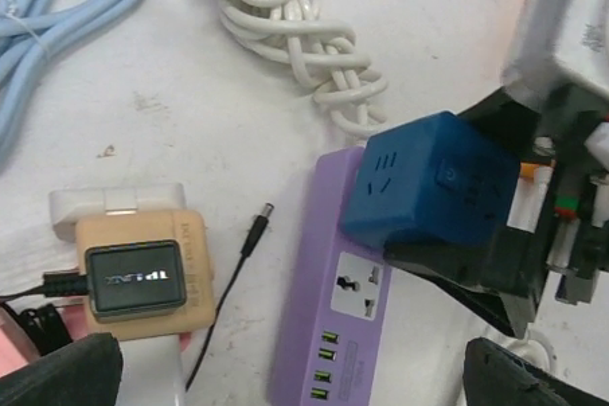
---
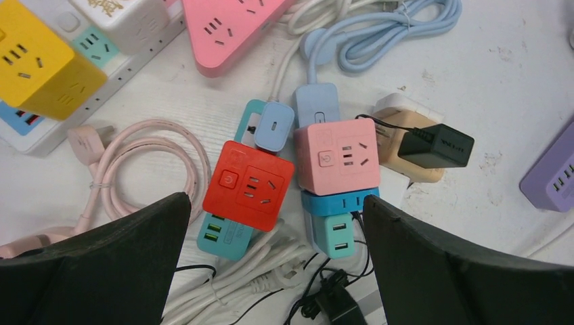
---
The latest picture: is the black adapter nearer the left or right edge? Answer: right
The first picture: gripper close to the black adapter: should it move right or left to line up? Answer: left
